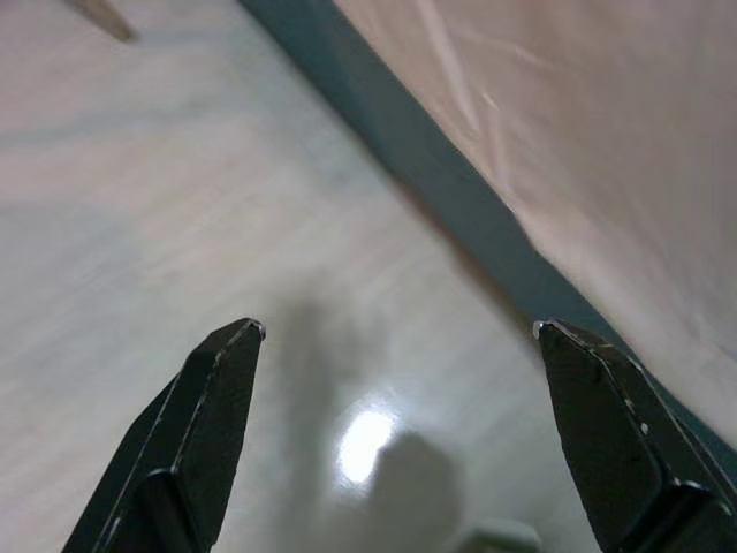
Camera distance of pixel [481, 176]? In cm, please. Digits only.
43.6
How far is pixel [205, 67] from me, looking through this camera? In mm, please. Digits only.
786
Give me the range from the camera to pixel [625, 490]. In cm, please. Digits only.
7.5
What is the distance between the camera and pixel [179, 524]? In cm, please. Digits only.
7.2
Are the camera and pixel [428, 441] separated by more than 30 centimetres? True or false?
true
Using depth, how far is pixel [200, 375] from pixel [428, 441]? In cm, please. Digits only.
54.4
